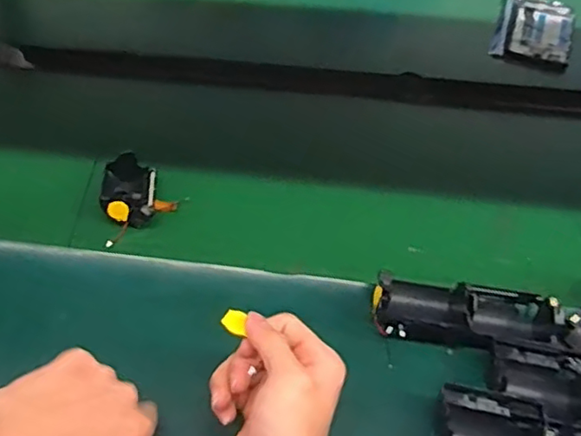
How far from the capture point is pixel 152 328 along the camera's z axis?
0.493 m

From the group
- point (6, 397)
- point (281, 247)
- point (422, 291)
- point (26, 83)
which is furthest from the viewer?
point (26, 83)

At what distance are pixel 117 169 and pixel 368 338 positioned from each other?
291mm

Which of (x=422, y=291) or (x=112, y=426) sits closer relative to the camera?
(x=112, y=426)

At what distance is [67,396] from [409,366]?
0.901 feet

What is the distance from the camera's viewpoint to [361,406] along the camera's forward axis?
0.485 metres

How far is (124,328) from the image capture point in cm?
49.0

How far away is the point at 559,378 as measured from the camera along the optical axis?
52.4cm

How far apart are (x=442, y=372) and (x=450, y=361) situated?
0.041 ft

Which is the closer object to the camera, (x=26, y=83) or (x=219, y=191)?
(x=219, y=191)

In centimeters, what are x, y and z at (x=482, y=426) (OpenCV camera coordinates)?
(13.3, 14.9, 47.6)

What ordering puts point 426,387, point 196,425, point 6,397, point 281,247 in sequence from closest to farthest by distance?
point 6,397
point 196,425
point 426,387
point 281,247

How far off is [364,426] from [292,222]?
0.219 m

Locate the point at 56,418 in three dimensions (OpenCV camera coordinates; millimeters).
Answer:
(-144, 123, 351)

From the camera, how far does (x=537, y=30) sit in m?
0.910

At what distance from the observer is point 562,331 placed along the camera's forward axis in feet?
1.761

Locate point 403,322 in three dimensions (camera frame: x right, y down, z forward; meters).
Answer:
(0.088, 0.084, 0.518)

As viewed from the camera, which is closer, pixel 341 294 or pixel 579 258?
pixel 341 294

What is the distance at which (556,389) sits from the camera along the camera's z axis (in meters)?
0.519

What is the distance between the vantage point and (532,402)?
0.489 m

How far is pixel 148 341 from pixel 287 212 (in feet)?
0.692

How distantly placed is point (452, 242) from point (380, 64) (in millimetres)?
372

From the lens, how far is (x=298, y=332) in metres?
0.431
